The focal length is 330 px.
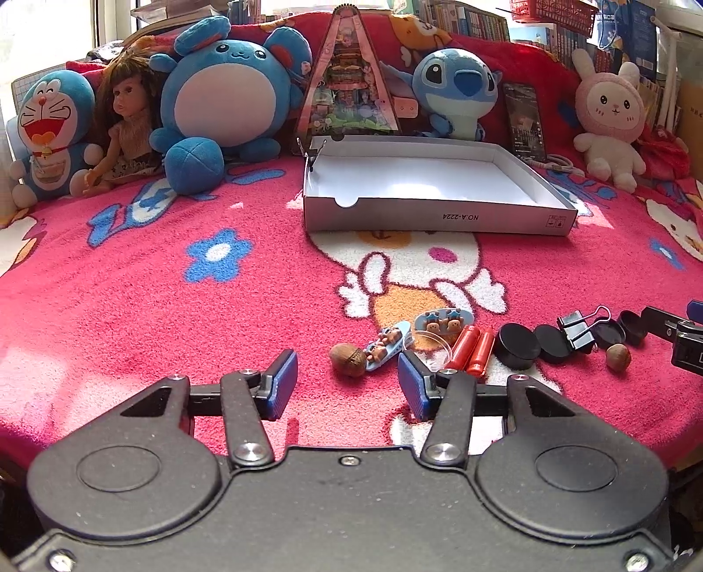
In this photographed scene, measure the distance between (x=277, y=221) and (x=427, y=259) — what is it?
0.15m

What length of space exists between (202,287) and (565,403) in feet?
0.81

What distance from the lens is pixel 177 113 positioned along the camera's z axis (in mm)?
373

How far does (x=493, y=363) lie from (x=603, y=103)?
0.62m

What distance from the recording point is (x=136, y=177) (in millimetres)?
432

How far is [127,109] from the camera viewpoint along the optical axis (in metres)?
0.38

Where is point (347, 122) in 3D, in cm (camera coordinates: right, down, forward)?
(-0.3, -24.2, 47.3)

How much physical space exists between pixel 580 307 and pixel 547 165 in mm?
386

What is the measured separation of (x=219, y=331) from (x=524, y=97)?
66.2 cm

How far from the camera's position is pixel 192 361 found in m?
0.19

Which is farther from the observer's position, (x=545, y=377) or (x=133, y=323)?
(x=133, y=323)

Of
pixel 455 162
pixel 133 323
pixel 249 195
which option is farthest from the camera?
pixel 455 162

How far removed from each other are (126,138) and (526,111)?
72.9 centimetres

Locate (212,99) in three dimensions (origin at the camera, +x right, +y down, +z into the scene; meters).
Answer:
(-0.189, -0.245, 0.376)

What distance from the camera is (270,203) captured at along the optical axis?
34.8 centimetres

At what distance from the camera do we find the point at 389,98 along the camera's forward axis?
17.40 inches

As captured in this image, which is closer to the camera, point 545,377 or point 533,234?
point 545,377

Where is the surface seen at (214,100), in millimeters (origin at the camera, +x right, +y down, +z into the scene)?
(-187, -245, 378)

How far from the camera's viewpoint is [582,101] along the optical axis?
47.5 cm

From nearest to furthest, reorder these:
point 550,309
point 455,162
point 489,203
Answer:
1. point 550,309
2. point 489,203
3. point 455,162

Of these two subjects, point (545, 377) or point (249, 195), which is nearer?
point (545, 377)

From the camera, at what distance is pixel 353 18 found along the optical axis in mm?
362

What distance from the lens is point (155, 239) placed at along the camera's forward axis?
0.30 m
